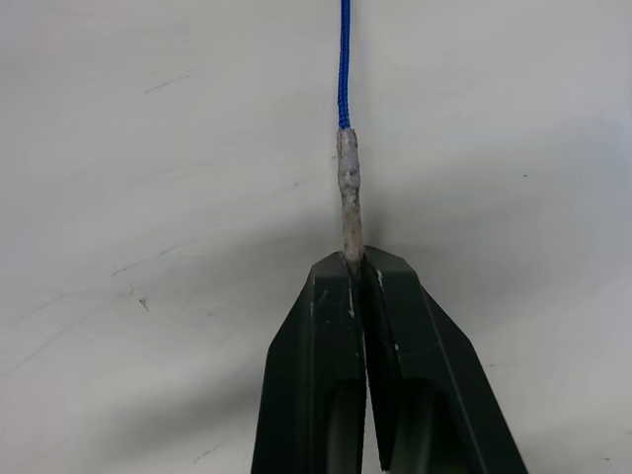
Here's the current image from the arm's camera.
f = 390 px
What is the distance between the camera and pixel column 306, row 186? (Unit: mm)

102 millimeters

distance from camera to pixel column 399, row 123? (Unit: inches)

4.2 inches

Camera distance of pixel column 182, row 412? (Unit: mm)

96 millimeters

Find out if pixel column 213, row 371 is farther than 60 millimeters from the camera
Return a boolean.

True

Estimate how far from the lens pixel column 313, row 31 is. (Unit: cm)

10.6 centimeters

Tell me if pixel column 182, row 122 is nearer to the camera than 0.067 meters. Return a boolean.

False

